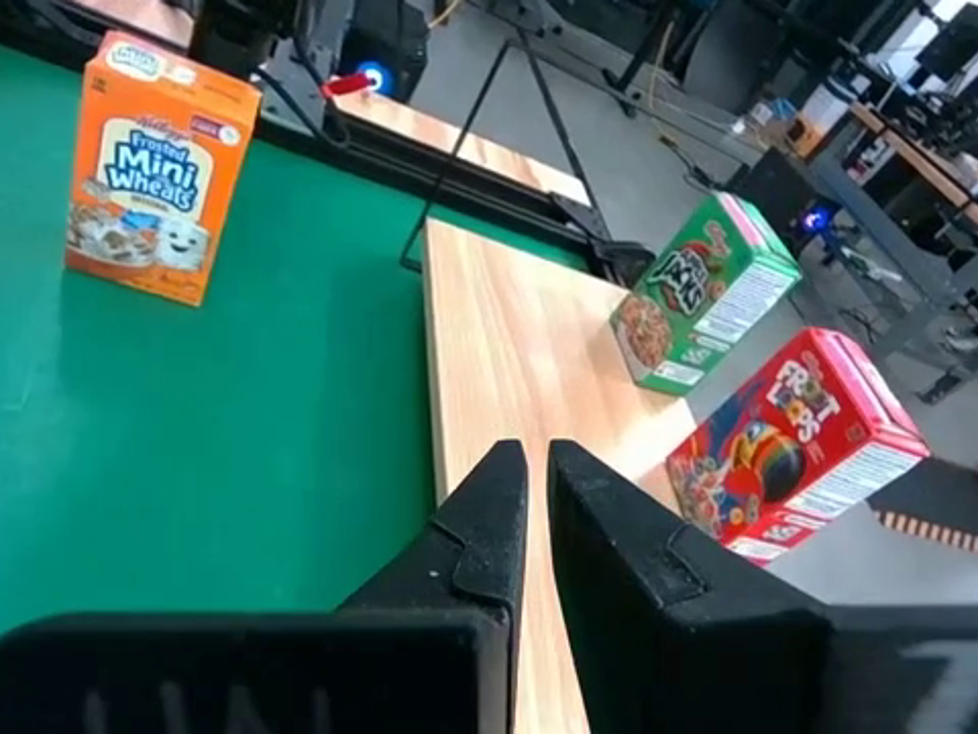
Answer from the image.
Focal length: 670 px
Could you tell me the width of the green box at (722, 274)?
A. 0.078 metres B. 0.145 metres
A
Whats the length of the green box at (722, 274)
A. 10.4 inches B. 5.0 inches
B
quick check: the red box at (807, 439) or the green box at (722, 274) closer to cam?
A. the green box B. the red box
B
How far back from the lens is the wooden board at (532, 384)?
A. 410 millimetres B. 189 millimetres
A
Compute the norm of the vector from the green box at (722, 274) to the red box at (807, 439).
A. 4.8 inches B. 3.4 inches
A
